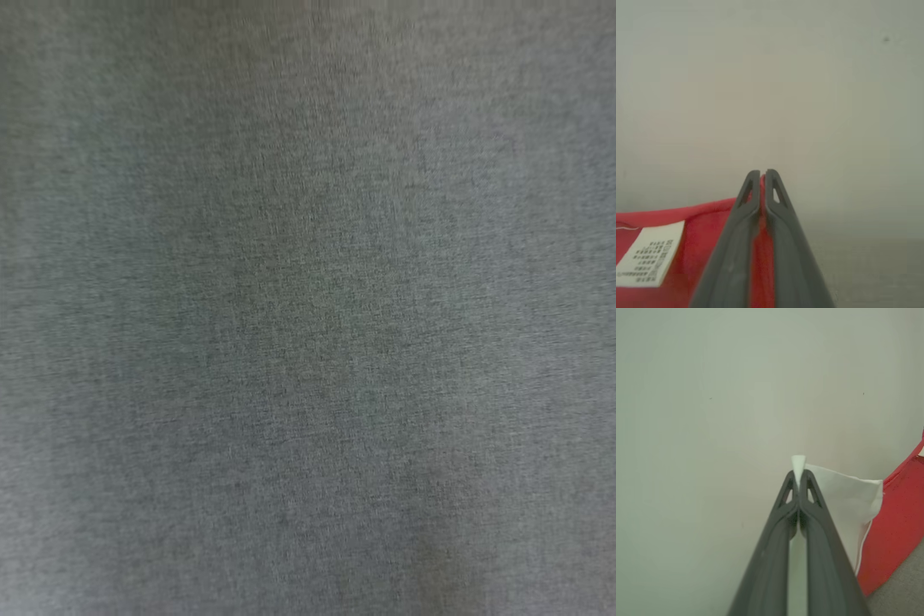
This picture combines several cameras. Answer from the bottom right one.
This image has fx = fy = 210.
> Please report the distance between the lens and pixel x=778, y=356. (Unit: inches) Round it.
15
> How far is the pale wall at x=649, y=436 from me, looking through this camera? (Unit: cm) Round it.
28
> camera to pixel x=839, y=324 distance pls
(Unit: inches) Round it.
19
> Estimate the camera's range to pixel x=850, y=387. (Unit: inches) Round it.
21
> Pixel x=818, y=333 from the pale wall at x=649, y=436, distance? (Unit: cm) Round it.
40
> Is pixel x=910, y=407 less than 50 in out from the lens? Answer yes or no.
yes
